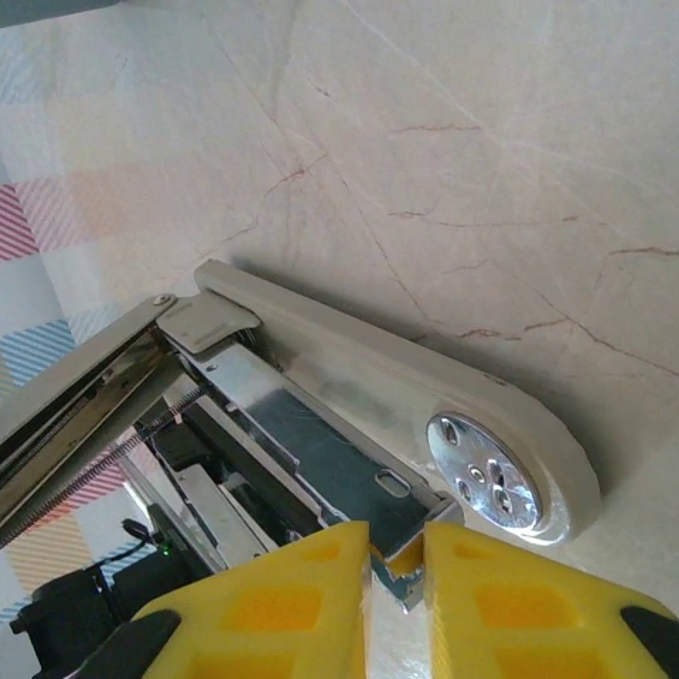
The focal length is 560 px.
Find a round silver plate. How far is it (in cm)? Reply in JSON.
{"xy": [476, 463], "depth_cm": 10.8}
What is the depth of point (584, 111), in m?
0.080
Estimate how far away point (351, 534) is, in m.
0.083
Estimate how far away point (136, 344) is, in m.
0.186
